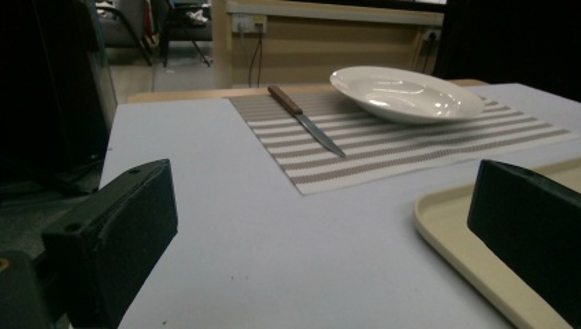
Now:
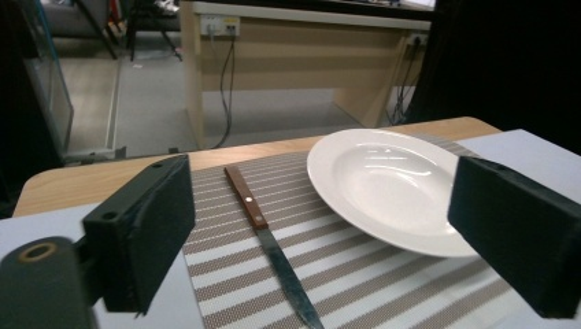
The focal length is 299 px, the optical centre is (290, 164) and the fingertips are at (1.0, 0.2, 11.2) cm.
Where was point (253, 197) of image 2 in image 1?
[290, 100]
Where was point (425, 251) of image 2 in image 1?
[415, 115]
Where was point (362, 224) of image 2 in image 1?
[370, 103]
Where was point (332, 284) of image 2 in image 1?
[349, 139]
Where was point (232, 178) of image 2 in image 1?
[273, 90]
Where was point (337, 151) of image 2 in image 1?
[353, 78]
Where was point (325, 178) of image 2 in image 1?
[344, 85]
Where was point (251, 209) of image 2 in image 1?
[290, 103]
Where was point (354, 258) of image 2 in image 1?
[365, 131]
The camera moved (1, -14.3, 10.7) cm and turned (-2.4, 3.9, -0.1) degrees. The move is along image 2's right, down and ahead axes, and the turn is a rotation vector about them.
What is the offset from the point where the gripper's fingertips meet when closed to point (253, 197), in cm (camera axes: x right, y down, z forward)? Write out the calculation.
Same point in image 1: (290, 100)
Lens distortion: small
Corrected for the turn = (290, 100) rotated by (2.4, -3.9, 0.1) degrees = (270, 87)
Disparity in y = 87 − 197 = -110 px
Pixels from centre = 87 − 164 = -77 px
Depth = (focal length × move down − pixels from centre × move ahead) / disparity = (299 × (-14.3) − (-77) × 10.7) / (-110) = (-4275.7 − (-823.9)) / (-110) = -3451.8 / (-110) = 31.4 cm
Right of the camera = (x − centre x) × depth / focal length = (253 − 290) × 31.4 / 299 = -3.9 cm
Down from the camera = (y − centre y) × depth / focal length = (197 − 164) × 31.4 / 299 = 3.5 cm
Offset = (right, down, depth) − fingertips = (-3.9, 3.5, 31.4) − (1.0, 0.2, 11.2) = (-4.9, 3.3, 20.2) cm
Would closing now pinch that exact spot? no
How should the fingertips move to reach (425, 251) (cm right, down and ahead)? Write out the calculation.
Same point in image 1: (415, 115)
Lens distortion: small
Corrected for the turn = (415, 115) rotated by (2.4, -3.9, 0.1) degrees = (393, 104)
Disparity in y = 104 − 251 = -147 px
Pixels from centre = 104 − 164 = -60 px
Depth = (focal length × move down − pixels from centre × move ahead) / disparity = (299 × (-14.3) − (-60) × 10.7) / (-147) = (-4275.7 − (-642)) / (-147) = -3633.7 / (-147) = 24.7 cm
Right of the camera = (x − centre x) × depth / focal length = (425 − 290) × 24.7 / 299 = 11.2 cm
Down from the camera = (y − centre y) × depth / focal length = (251 − 164) × 24.7 / 299 = 7.2 cm
Offset = (right, down, depth) − fingertips = (11.2, 7.2, 24.7) − (1.0, 0.2, 11.2) = (10.2, 7.0, 13.5) cm
Would closing now pinch that exact spot? no
